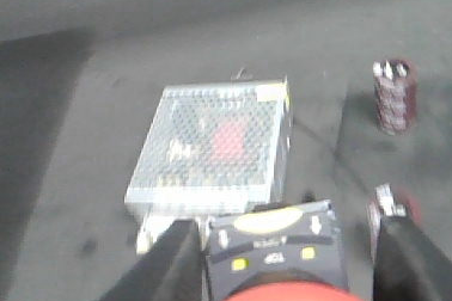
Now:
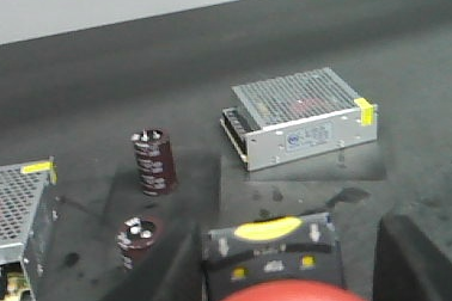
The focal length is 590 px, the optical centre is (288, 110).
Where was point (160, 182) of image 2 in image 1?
[401, 122]
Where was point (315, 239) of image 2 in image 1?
moved
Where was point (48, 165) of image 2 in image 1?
[283, 90]
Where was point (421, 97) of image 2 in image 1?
out of view
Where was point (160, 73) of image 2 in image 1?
out of view
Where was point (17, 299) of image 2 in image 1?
hidden
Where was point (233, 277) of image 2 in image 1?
moved
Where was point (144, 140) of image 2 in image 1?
[388, 76]
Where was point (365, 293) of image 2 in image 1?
out of view
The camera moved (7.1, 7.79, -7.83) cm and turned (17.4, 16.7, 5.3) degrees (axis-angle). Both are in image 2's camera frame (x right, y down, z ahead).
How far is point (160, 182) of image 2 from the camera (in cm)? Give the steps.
Same point in image 1: (401, 122)
Lens distortion: small
Without the rotation = (401, 122) rotated by (-17.4, -16.7, -5.3) degrees = (237, 305)
Parallax in y = 305 - 182 = 123 px
Pixels from centre = 305 - 110 = 195 px
Depth = (focal length · move down - pixels from centre · move ahead) / parallax = (590 · 7.79 - 195 · (-7.83)) / 123 = (4596.1 - (-1526.85)) / 123 = 6122.95 / 123 = 49.8 cm
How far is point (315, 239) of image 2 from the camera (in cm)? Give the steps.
Same point in image 1: it moved, so can't triangulate
Depth by eye ≈ 12.7 cm
